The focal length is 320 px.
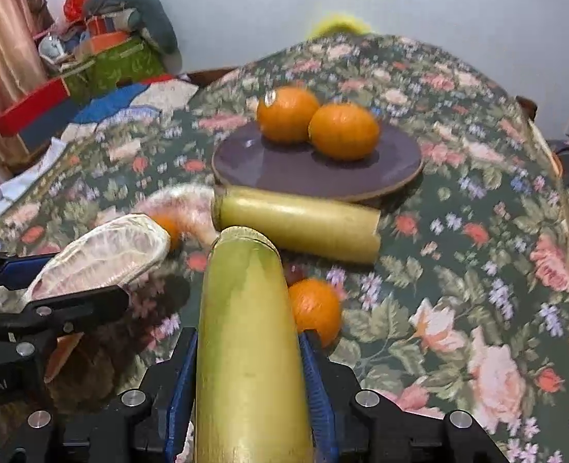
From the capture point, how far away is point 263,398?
8.0 centimetres

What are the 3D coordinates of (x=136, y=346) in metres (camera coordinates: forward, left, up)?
(0.160, 0.084, -0.065)

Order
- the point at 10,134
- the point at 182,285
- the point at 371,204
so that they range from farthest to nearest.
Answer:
the point at 10,134 > the point at 371,204 > the point at 182,285

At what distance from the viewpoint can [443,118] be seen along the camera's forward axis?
371 mm

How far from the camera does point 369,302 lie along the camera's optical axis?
0.592 feet

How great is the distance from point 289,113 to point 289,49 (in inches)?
17.08

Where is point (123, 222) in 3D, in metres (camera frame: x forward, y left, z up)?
(0.164, 0.090, 0.007)

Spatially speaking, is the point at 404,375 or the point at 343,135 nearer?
the point at 404,375

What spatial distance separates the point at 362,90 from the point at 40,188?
19.87 inches

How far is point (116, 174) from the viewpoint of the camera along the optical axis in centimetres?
29.3

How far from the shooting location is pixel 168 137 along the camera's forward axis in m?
0.345

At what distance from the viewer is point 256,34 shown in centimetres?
135.9

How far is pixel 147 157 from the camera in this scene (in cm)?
31.4

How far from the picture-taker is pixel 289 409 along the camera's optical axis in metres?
0.080

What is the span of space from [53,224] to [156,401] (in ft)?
0.827

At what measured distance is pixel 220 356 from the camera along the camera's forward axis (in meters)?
0.090

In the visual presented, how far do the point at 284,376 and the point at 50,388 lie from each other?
0.152m

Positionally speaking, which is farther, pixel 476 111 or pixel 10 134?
pixel 10 134

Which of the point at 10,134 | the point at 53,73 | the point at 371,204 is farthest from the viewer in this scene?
the point at 53,73

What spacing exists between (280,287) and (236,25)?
1635 millimetres

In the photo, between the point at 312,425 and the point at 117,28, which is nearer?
the point at 312,425

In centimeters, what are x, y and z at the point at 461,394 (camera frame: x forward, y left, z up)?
(13.3, -9.6, -8.1)

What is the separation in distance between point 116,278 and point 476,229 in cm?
25.1
